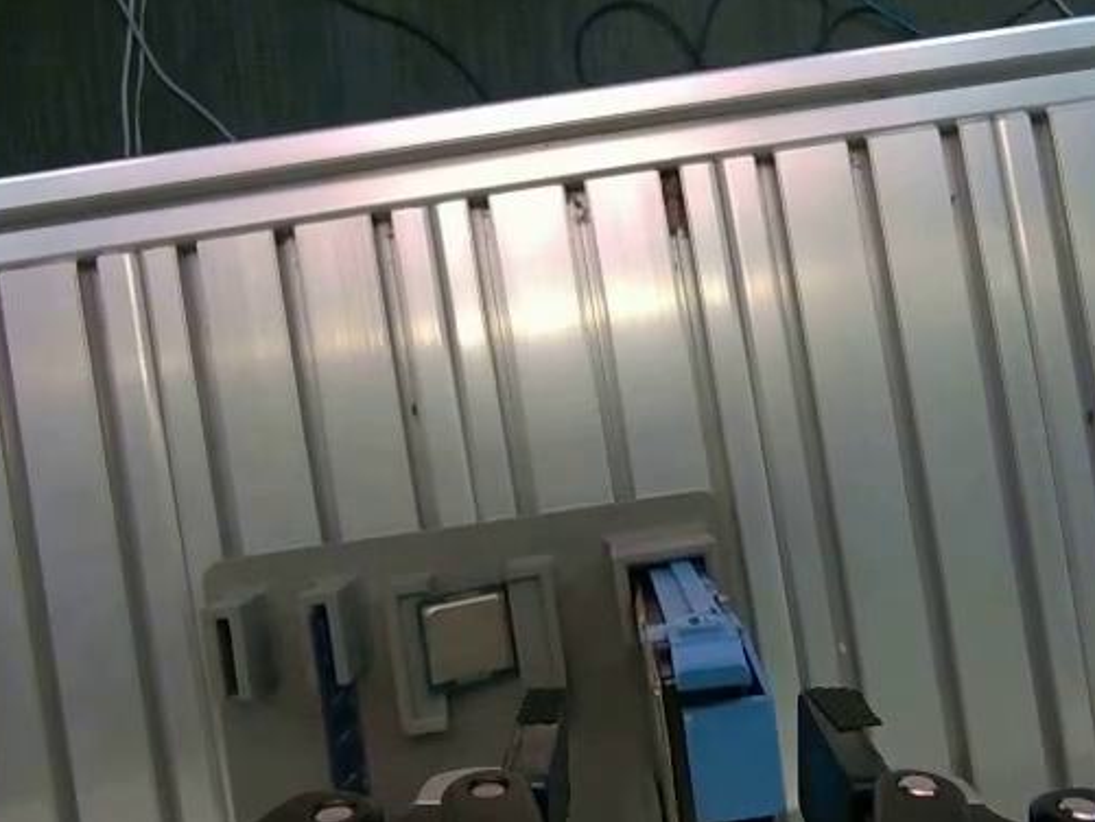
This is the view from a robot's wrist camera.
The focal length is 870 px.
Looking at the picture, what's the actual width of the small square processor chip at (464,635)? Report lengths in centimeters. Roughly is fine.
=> About 3 centimeters, judging by the image.
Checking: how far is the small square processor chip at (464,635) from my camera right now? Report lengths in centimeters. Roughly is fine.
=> It's about 33 centimeters away.
